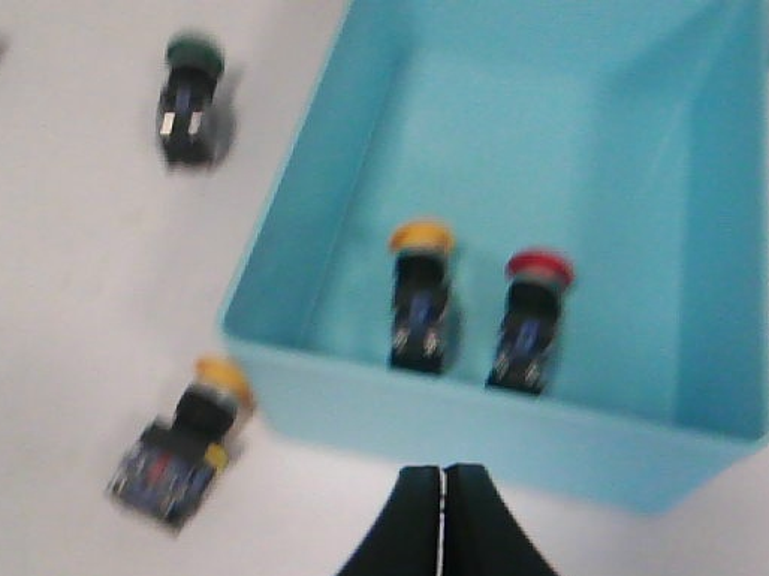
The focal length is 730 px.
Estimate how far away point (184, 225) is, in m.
0.48
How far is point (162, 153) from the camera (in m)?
0.51
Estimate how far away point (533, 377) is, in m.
0.40
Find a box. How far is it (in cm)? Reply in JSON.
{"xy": [585, 127], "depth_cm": 54.5}
